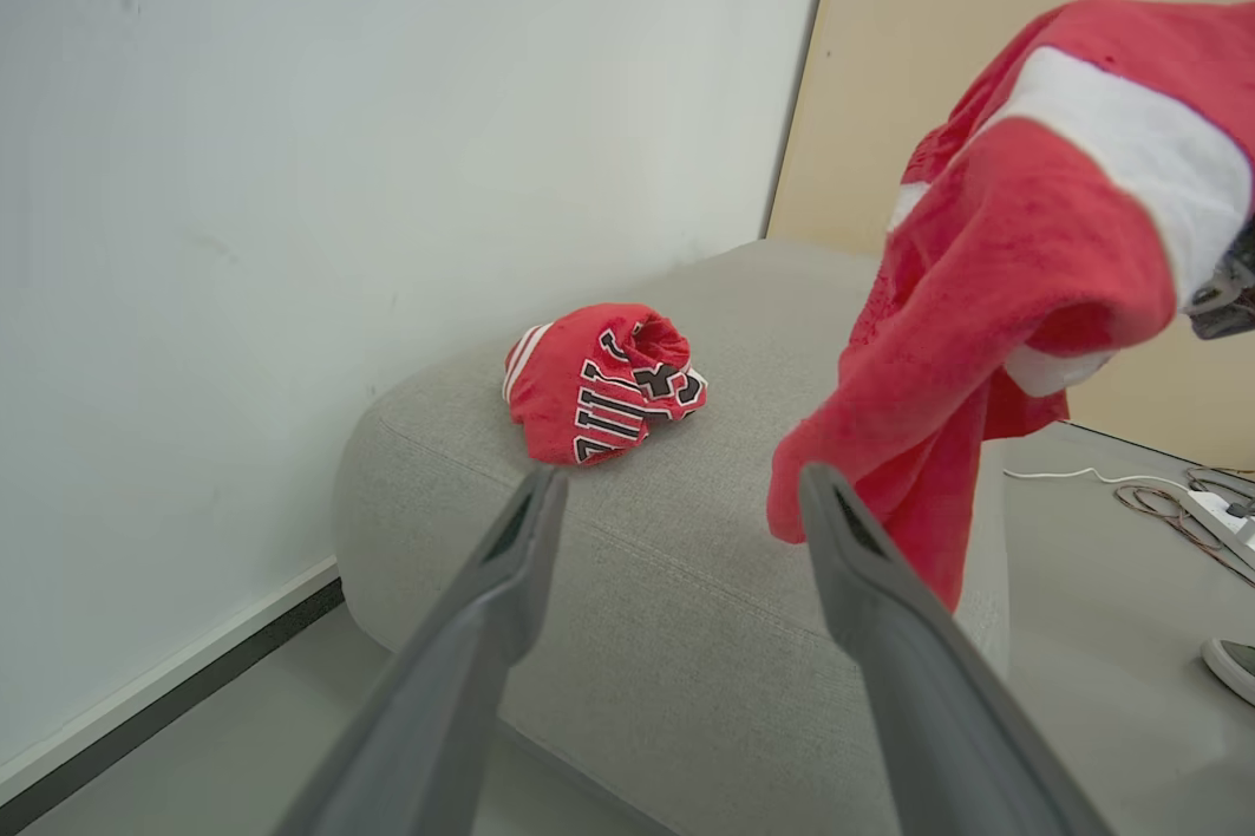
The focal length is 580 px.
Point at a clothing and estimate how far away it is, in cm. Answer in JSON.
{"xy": [601, 379], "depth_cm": 40.1}
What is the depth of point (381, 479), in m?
0.466
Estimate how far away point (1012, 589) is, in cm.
92.9
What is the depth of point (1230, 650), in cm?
80.5
